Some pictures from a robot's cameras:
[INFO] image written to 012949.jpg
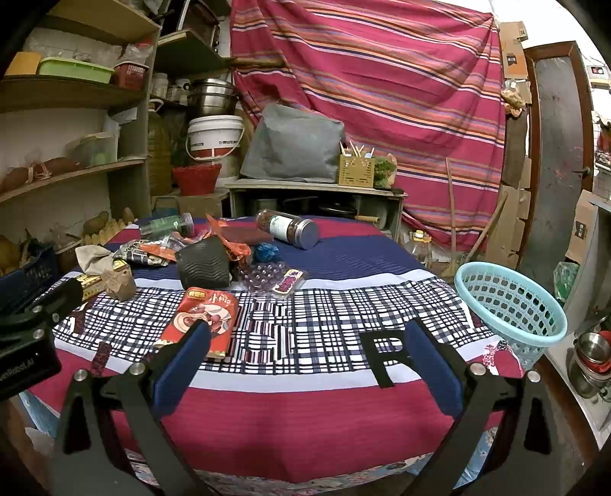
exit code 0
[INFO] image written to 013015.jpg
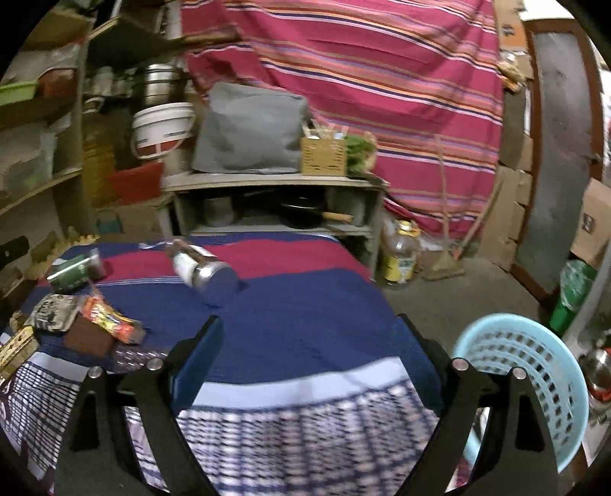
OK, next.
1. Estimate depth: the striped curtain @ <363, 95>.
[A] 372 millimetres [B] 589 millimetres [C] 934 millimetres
[C] 934 millimetres
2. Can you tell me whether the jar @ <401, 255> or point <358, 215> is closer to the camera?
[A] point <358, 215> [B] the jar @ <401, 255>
[A] point <358, 215>
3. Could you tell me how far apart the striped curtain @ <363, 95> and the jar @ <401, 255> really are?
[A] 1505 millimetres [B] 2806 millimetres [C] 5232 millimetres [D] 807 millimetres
[D] 807 millimetres
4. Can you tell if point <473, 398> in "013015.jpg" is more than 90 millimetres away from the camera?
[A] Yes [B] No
[B] No
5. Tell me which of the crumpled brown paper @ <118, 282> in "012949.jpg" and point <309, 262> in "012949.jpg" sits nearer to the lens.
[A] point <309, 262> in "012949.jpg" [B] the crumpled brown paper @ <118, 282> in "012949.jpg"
[B] the crumpled brown paper @ <118, 282> in "012949.jpg"
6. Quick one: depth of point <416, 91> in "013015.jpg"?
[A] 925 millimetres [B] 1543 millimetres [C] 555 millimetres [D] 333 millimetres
[A] 925 millimetres
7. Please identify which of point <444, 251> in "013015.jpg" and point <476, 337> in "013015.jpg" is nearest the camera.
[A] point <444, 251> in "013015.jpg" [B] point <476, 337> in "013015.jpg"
[B] point <476, 337> in "013015.jpg"
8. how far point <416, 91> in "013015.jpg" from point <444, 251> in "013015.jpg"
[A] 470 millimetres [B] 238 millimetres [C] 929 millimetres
[C] 929 millimetres
